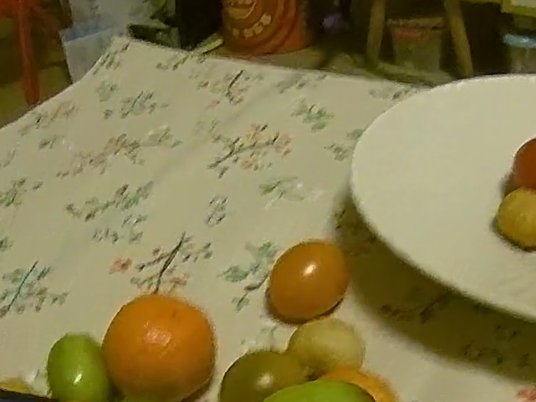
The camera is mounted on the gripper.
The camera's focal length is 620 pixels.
Question: Which side edge of the image is the small orange at pixel (160, 340) not close to, left or right?
Answer: Right

Question: After a horizontal flip of this frame, like a selfie preview, where would the white plate at pixel (435, 159) appear: right or left?
Answer: Left

